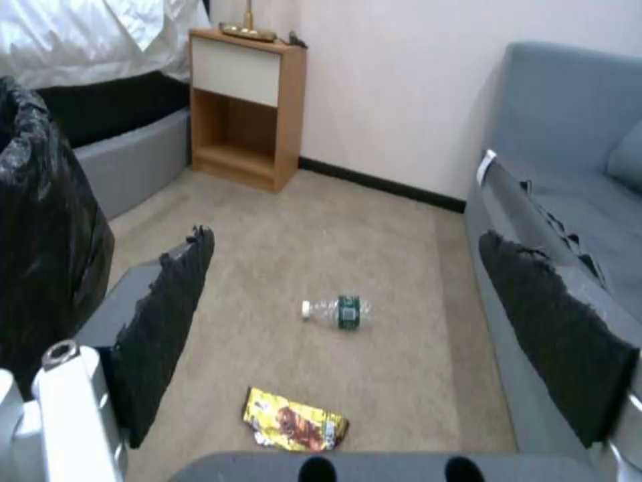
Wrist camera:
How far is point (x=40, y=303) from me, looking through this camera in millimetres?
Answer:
271 mm.
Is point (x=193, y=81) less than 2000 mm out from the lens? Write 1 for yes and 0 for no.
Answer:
1
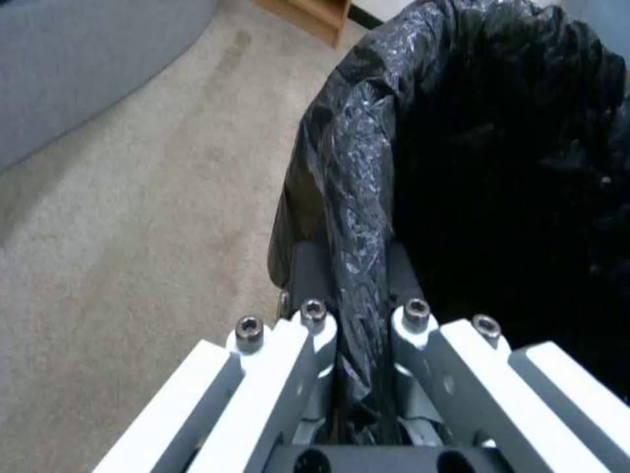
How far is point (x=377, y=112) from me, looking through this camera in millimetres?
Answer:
109 mm.
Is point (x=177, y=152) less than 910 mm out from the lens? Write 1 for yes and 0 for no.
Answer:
1
